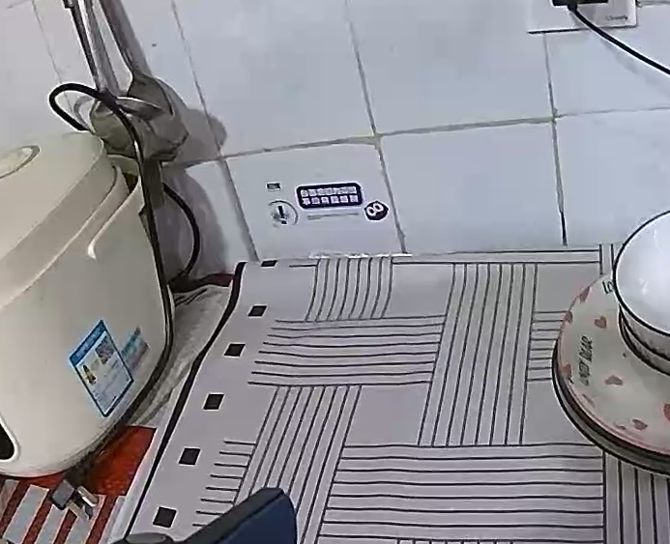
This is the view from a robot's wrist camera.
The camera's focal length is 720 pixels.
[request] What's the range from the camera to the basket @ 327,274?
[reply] I can't find the basket in this picture.
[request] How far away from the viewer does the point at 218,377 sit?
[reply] 59.3cm
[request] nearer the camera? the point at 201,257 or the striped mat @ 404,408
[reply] the striped mat @ 404,408
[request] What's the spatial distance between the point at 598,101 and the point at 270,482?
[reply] 38.0cm
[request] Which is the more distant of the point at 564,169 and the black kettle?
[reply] I don't see the black kettle anywhere in the frame.
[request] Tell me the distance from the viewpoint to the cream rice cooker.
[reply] 46.8cm
